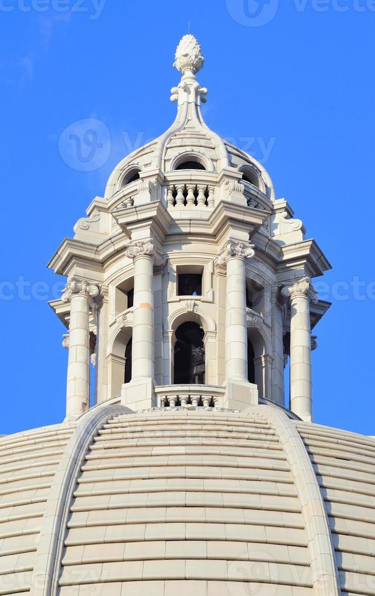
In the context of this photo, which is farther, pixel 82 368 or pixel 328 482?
pixel 82 368

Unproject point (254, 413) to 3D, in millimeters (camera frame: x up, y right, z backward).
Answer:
(-3574, 2093, -60156)

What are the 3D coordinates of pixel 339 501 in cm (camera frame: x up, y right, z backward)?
(-551, 412, -5256)

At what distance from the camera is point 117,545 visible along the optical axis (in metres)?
49.7

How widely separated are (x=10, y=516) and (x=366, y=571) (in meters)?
9.73

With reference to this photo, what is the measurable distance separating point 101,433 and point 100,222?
16660 millimetres

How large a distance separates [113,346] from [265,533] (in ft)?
62.4

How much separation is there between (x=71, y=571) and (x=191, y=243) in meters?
22.1

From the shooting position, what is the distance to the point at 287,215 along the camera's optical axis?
72438 mm

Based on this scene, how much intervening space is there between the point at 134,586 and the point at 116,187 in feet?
89.6

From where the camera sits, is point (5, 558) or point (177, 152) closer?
point (5, 558)

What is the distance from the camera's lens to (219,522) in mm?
50438

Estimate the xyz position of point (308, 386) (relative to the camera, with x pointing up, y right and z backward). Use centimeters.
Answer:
(-310, 424, -6800)

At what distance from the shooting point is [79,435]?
55688mm

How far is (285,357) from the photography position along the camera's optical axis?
73438 mm

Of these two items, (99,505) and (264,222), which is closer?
(99,505)

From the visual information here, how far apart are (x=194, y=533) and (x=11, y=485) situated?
6.84 meters

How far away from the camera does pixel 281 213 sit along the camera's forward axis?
2849 inches

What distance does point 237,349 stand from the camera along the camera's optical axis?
65188 millimetres

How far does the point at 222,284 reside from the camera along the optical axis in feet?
223

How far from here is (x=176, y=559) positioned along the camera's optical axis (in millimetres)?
48938
